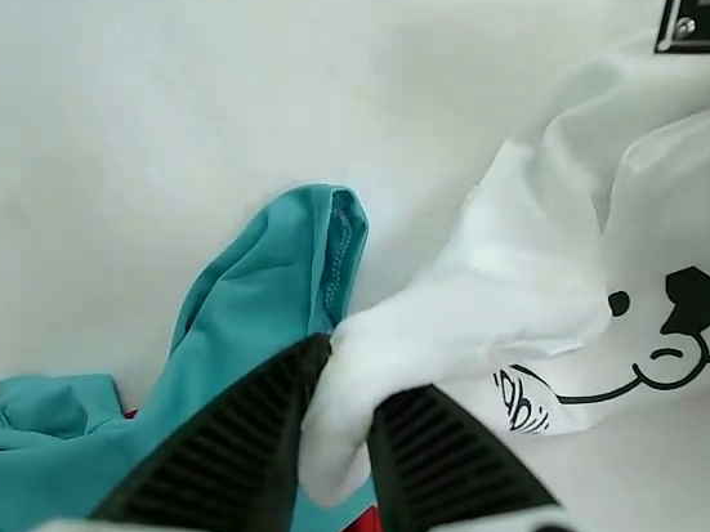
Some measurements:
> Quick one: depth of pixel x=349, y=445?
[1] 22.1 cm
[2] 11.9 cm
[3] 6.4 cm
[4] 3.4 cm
[2] 11.9 cm
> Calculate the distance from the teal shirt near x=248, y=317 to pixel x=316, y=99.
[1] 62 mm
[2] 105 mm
[2] 105 mm
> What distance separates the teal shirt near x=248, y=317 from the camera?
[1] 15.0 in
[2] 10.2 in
[2] 10.2 in
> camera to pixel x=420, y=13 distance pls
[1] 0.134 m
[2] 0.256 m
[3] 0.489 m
[2] 0.256 m
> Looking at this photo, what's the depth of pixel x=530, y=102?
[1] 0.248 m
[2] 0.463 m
[1] 0.248 m
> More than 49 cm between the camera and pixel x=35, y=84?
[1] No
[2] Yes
[1] No
